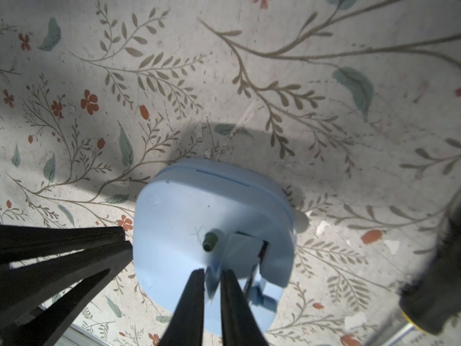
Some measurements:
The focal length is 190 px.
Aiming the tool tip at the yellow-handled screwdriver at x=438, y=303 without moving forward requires 4.5 inches to the right and 0.5 inches down.
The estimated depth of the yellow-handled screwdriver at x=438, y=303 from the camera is 3.9 inches.
